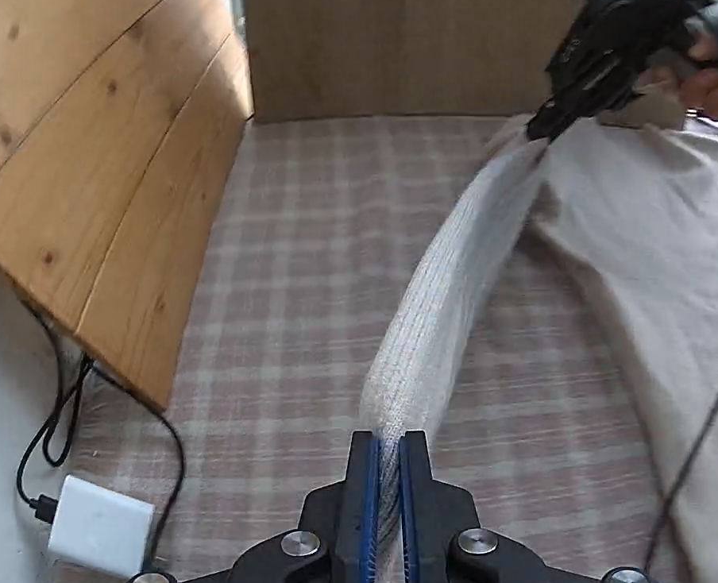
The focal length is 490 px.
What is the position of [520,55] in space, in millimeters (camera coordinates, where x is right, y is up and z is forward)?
(161, 243, 439)

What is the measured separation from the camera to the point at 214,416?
0.28 meters

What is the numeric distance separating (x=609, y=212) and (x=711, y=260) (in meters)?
0.10

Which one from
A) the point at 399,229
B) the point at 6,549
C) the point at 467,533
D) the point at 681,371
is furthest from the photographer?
the point at 399,229

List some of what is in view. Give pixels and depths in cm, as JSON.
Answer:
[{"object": "white charger", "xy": [101, 523], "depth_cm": 20.2}, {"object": "pink checked cloth", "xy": [303, 272], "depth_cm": 35.6}, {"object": "cream knit sweater", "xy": [716, 288], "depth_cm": 32.6}]

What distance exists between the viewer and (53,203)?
23.0 centimetres

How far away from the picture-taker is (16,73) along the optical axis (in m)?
0.20

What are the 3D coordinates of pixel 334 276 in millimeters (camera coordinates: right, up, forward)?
(-17, 11, 352)

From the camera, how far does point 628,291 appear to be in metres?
0.32

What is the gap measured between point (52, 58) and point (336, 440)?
0.947 feet

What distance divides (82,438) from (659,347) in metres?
0.39

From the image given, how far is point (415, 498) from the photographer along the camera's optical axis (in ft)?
0.29

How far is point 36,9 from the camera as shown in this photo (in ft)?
0.69

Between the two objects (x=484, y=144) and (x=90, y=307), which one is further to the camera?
(x=484, y=144)

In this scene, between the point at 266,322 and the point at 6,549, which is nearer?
the point at 6,549

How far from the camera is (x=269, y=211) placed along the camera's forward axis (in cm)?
40.4

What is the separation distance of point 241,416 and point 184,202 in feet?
0.58

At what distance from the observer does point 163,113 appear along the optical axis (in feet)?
1.15
